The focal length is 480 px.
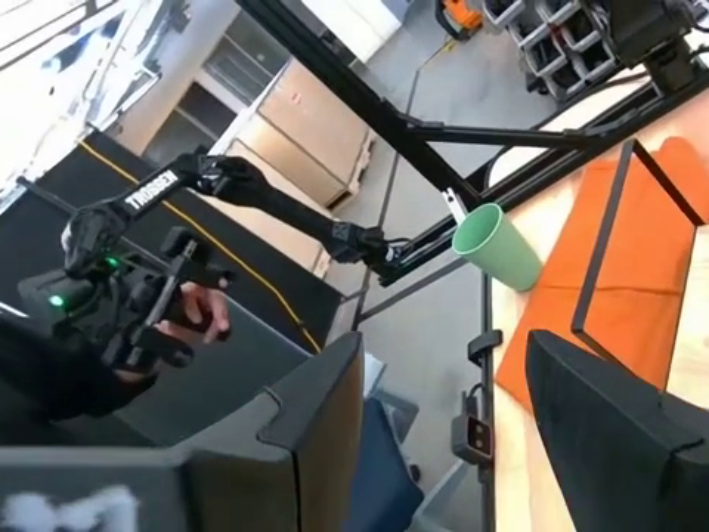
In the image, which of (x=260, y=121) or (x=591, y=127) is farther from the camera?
(x=260, y=121)

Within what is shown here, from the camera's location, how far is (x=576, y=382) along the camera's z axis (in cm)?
7.7

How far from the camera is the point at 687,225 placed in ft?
1.659

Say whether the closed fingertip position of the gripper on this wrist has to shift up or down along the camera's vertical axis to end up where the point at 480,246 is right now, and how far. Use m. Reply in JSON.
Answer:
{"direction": "up", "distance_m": 0.045}

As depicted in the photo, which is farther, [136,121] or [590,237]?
[136,121]

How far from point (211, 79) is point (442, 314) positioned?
12.378 feet

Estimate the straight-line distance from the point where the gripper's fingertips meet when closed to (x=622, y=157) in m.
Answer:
0.392

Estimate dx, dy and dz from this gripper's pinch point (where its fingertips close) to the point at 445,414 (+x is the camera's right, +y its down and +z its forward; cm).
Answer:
(35.4, 58.8, 181.3)

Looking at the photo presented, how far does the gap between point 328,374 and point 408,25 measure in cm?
608.4

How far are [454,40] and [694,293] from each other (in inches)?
184.44

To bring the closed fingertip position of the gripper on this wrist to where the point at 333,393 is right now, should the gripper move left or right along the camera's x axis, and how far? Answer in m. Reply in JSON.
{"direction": "left", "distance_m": 0.024}

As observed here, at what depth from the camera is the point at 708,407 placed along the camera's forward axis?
0.360m

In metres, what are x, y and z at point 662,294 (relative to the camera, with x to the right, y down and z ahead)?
(0.337, 0.032, 0.491)

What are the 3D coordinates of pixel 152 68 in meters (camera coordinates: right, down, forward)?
(-1.905, -1.878, 4.730)

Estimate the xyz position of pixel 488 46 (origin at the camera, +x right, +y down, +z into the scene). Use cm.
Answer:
(107.1, -174.9, 372.5)

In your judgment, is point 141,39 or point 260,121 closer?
point 260,121

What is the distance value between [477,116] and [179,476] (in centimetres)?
334.7

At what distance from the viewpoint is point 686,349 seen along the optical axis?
1.314 ft

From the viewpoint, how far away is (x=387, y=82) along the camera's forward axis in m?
5.296

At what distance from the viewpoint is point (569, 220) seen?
2.225 feet

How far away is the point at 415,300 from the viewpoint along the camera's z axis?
264.9cm

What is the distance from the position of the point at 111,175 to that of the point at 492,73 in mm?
2545

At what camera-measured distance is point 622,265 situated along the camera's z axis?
555mm

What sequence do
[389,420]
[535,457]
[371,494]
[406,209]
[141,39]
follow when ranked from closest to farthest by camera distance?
[535,457]
[371,494]
[389,420]
[406,209]
[141,39]

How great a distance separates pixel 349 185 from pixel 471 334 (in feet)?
8.700

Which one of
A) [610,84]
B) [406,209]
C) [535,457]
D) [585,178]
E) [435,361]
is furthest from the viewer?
[406,209]

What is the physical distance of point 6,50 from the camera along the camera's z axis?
3197 mm
